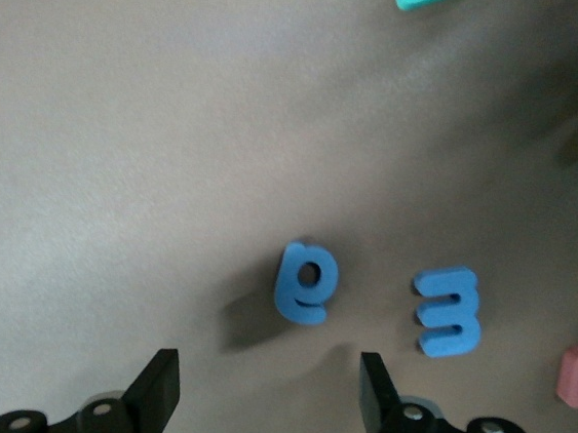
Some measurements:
distance the surface at (166,311) and the surface at (362,261)
Tell me briefly. 3.5 in
Locate the blue three-pronged letter and estimate the distance from the camera (inches). (448,311), 6.4 in
